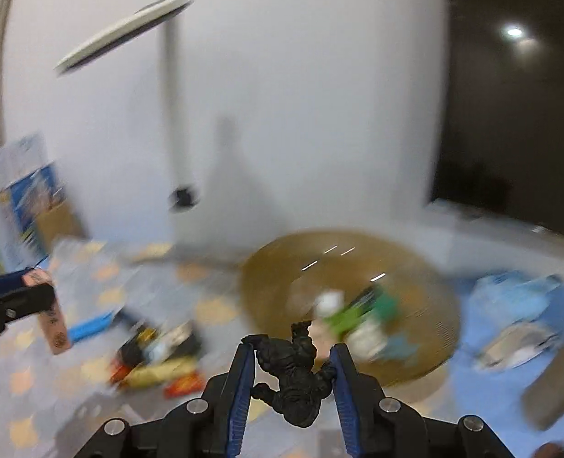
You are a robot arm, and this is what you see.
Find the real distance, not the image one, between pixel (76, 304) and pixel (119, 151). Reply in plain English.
Somewhere around 29 cm.
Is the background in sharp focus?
No, the background is blurry.
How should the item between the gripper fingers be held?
Gently, without squeezing hard.
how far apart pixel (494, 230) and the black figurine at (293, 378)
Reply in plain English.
I get 48 cm.
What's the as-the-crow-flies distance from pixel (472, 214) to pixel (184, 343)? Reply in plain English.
Approximately 38 cm.
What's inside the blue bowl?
The bowl is brownish, not blue; it holds several colourful items.
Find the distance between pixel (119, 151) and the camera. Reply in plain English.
Somewhere near 47 cm.
